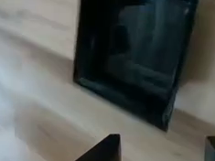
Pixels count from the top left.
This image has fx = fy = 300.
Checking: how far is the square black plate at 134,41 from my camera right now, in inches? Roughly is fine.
6 in
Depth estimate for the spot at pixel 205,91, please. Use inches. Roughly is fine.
5 in
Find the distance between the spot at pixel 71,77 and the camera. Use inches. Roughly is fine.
8 in
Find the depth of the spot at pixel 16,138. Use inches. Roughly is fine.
10 in
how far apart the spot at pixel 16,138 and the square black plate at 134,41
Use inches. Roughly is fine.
6 in
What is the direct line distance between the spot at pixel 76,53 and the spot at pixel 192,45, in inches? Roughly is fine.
3 in
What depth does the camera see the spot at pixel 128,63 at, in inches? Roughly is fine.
6 in
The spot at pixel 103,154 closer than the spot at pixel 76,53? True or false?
True
